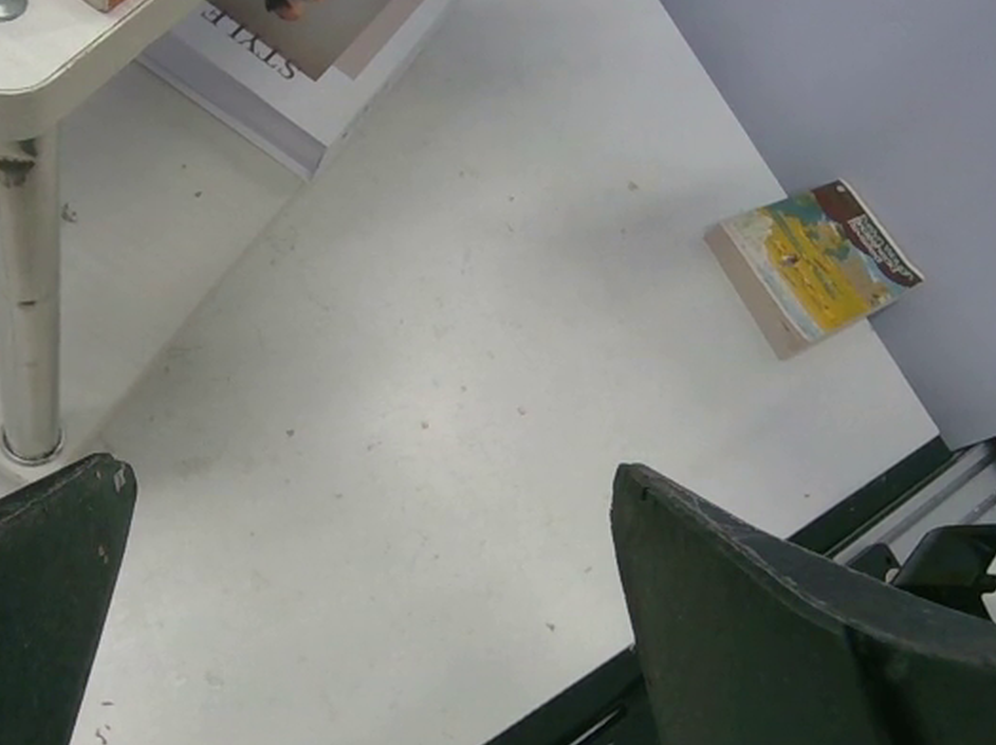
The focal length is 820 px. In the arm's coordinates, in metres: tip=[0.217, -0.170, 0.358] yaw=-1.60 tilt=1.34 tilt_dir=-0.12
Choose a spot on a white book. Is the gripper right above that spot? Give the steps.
White book: at (313, 27)
Spot straight below the gripper: (149, 665)
Gap right in the picture ≈ 0.037 m
Gap up in the picture ≈ 0.372 m
Picture right, in the arm's axes = (cos(yaw), sin(yaw)) = (cos(-1.60), sin(-1.60)) = (-0.029, -1.000)
Picture up, in the arm's axes = (-sin(yaw), cos(yaw)) = (1.000, -0.029)
Move = gap right · picture right + gap up · picture up = 0.037 · (-0.029, -1.000) + 0.372 · (1.000, -0.029) = (0.371, -0.048) m
Target = tip + move = (0.217, -0.170) + (0.371, -0.048) = (0.588, -0.218) m
Length of the move = √(0.371² + (-0.048)²) = 0.374 m
Lined up (within 0.02 m)? 0.374 ≥ 0.02, so no
